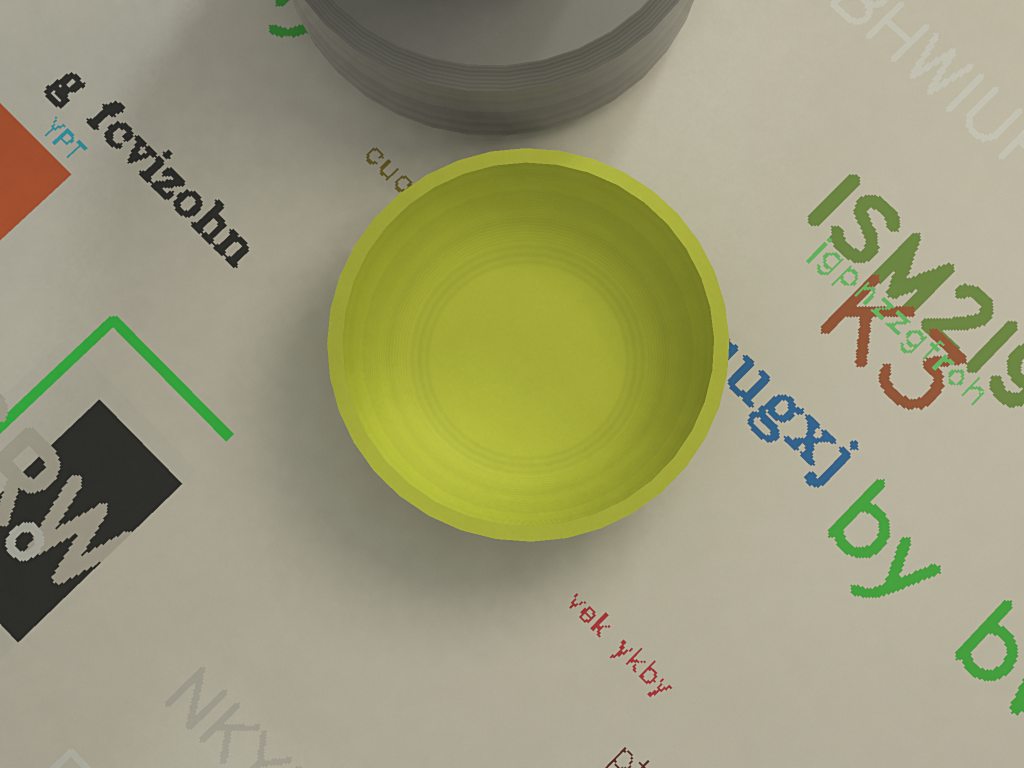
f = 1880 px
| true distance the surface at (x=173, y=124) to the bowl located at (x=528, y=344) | 0.090 metres. |
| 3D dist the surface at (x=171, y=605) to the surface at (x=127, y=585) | 0.010 metres. |
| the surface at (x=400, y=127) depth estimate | 0.402 metres. |
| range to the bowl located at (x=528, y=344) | 0.389 metres. |
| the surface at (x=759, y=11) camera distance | 0.407 metres. |
